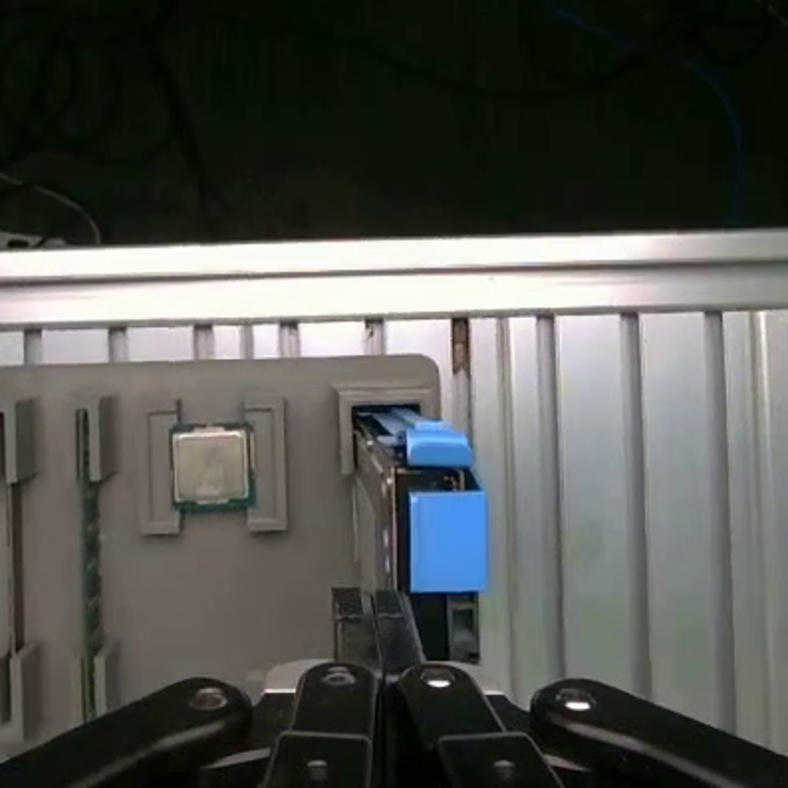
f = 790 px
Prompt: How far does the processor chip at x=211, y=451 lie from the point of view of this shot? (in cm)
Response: 34.4 centimeters

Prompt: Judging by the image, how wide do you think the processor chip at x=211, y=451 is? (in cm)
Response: 3.4 centimeters

